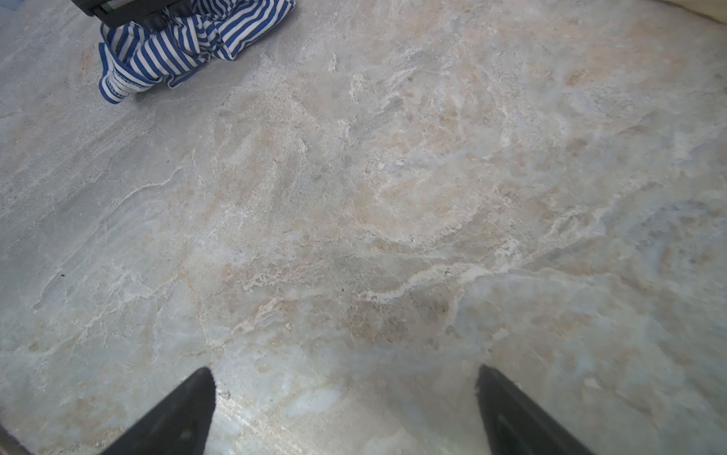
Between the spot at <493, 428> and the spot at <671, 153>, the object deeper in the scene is the spot at <671, 153>.
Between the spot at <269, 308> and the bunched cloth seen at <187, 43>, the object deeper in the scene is the bunched cloth seen at <187, 43>.
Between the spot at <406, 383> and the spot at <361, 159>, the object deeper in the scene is the spot at <361, 159>.
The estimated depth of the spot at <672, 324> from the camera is 18.1 cm.
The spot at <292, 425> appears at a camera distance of 18.3 cm.
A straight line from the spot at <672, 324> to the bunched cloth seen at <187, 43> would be 44.2 cm long.
